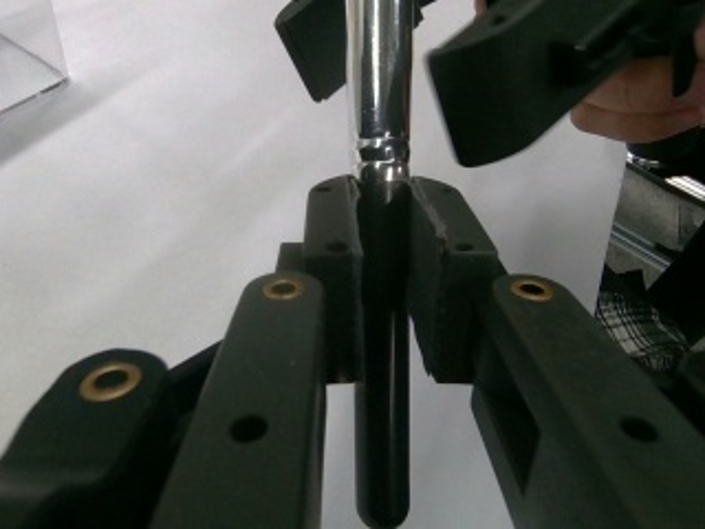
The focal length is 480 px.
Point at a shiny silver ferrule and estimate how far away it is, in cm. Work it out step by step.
Position in the image: (380, 124)
Endpoints: (349, 91), (408, 91)
Span in the image = 408 - 349 = 59 px
Actual span: about 1.2 cm
Depth = focal length * actual span / span in the image = 480 * 1.2 / 59 = 9.8 cm
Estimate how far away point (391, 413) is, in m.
0.097
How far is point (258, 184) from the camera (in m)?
0.233
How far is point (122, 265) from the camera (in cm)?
19.0
